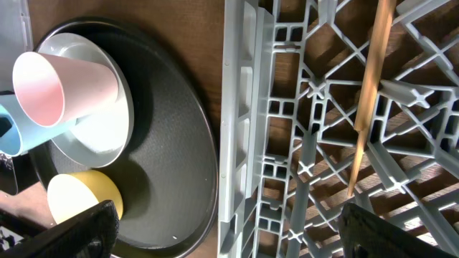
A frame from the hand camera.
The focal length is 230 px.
Would tapping the chopstick at pixel <381, 29> from the right move it closer to the middle of the image?
Yes
Rotate the picture 270 degrees clockwise. Does the pink cup at pixel <66, 87> end up below or above the chopstick at pixel <381, 29>?
Below
If y counts upward from the bottom of the image, does min(y of the chopstick at pixel <381, 29>, y of the pink cup at pixel <66, 87>) equal the y of the chopstick at pixel <381, 29>?
No
If the pink cup at pixel <66, 87> were pushed sideways toward the image's middle, would it go right or left?
Right
With equal real widths, which would appear narrower in the image: the chopstick at pixel <381, 29> or the light-blue cup at pixel <26, 135>?
The light-blue cup
